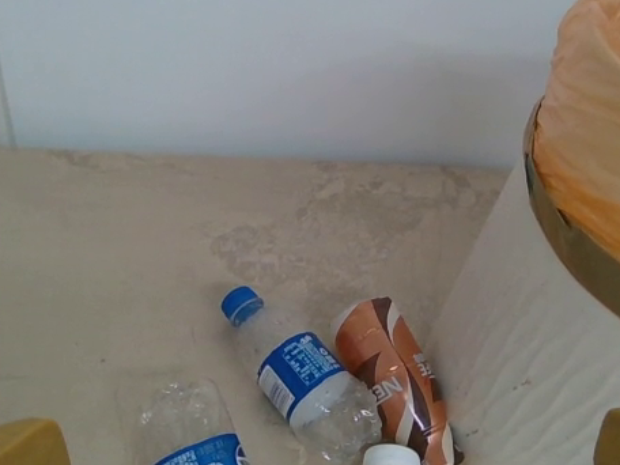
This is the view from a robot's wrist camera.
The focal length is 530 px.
Which direction in the picture, right or left, would the blue cap located at 241,302 travel if it were pushed directly toward the gripper?
Answer: right
Trimming the image from the bottom edge upward, which of the blue cap located at 241,302 or the blue-labelled bottle located at 329,409 stays visible longer?
Answer: the blue cap
